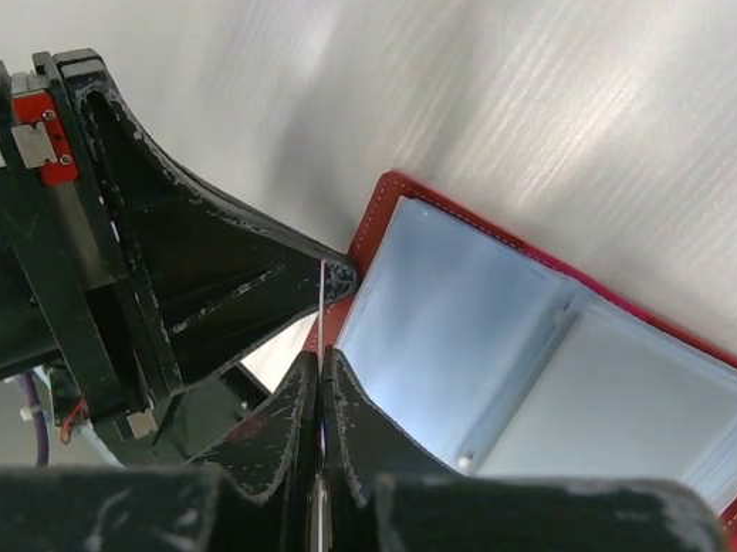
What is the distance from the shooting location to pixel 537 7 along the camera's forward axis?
0.172 metres

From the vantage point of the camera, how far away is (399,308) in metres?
0.219

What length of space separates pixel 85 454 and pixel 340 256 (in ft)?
0.851

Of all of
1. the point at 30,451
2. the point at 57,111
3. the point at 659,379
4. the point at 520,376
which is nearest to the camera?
the point at 57,111

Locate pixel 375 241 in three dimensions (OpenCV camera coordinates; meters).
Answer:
(0.002, -0.013, 0.217)

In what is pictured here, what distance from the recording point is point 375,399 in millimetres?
234

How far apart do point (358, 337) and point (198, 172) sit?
0.352ft

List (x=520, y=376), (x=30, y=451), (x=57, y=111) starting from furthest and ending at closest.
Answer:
(x=30, y=451)
(x=520, y=376)
(x=57, y=111)

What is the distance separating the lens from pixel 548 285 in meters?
0.190

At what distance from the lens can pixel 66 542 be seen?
2.9 centimetres

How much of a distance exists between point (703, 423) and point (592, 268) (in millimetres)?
59

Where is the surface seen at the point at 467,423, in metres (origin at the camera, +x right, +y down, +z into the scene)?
(0.038, 0.057, 0.217)

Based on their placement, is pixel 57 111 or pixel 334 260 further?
pixel 334 260

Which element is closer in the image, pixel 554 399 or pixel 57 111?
pixel 57 111

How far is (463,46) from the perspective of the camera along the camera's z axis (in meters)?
0.186

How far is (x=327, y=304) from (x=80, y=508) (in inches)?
7.20

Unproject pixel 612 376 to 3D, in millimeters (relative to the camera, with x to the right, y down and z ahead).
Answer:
(81, 34, 188)

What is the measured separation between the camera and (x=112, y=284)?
14.4cm

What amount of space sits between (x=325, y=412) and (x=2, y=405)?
0.412 metres

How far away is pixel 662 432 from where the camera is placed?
0.607 feet

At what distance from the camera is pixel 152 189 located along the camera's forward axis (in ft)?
0.480

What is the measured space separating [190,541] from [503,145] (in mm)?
176
